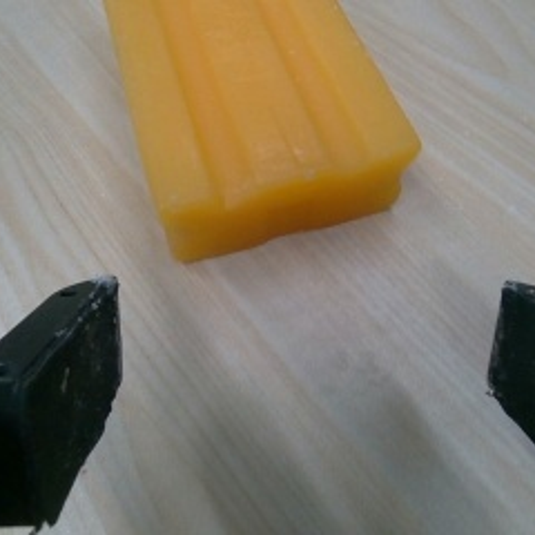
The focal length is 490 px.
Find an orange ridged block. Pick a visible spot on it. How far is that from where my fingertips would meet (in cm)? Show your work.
Where the fingertips would meet: at (295, 304), depth ≈ 11.2 cm
Orange ridged block: at (255, 105), depth ≈ 13.1 cm
Ahead = object depth - fingertip depth = 13.1 - 11.2 = 1.9 cm
Right of the fingertips ≈ -0.9 cm
Down from the fingertips ≈ -5.2 cm
Distance = √(ahead² + right² + down²) = √(1.9² + (-0.9)² + (-5.2)²) = 5.6 cm
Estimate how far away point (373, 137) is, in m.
0.128
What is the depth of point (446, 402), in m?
0.126
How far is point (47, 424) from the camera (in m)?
0.067
